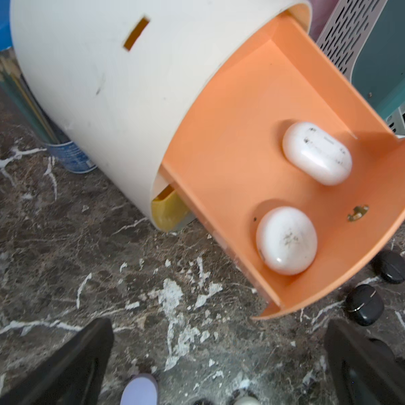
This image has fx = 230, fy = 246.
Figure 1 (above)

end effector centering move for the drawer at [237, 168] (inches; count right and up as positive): [0.7, 1.0]
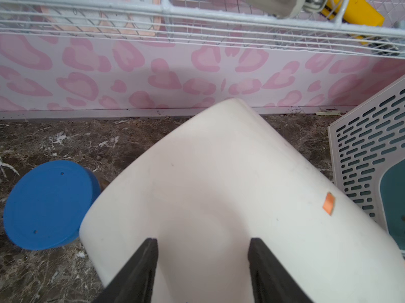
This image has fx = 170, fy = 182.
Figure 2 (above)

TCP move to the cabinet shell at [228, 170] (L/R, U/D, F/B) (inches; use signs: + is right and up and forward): [0.7, 0.9, 1.4]
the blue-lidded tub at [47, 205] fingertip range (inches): 5.3
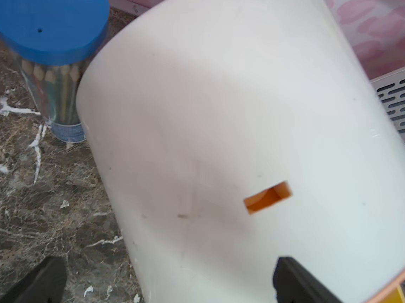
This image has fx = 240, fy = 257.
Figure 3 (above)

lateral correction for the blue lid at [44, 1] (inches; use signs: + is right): -2.9
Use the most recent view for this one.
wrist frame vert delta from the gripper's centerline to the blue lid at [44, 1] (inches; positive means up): 3.6
